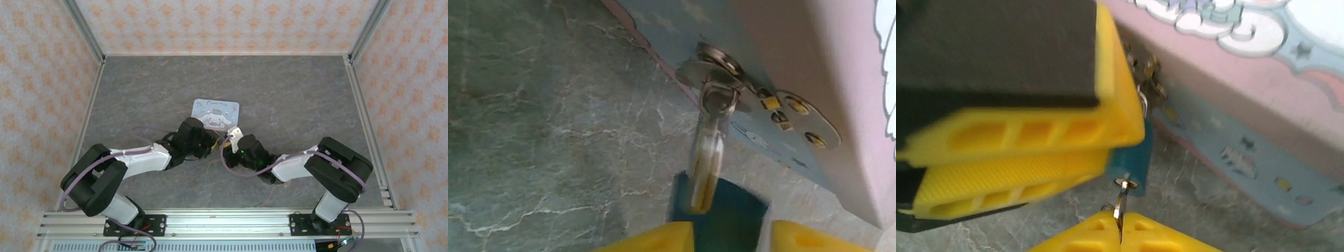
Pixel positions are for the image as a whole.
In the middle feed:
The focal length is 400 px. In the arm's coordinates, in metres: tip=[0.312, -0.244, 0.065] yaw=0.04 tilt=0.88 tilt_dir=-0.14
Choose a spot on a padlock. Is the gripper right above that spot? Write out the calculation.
Padlock: at (720, 212)
Going straight down, the gripper lands at: (731, 241)
Error right in the picture ≈ 0.002 m
Error up in the picture ≈ 0.005 m
Picture right, in the arm's axes = (cos(yaw), sin(yaw)) = (cos(0.04), sin(0.04)) = (0.999, 0.040)
Picture up, in the arm's axes = (-sin(yaw), cos(yaw)) = (-0.040, 0.999)
Move = error right × picture right + error up × picture up = 0.002 × (0.999, 0.040) + 0.005 × (-0.040, 0.999) = (0.002, 0.005) m
Goal = tip + move = (0.312, -0.244) + (0.002, 0.005) = (0.314, -0.239) m
Distance to move = √(0.002² + 0.005²) = 0.005 m
Lined up (within 0.02 m)? 0.005 < 0.02, so yes
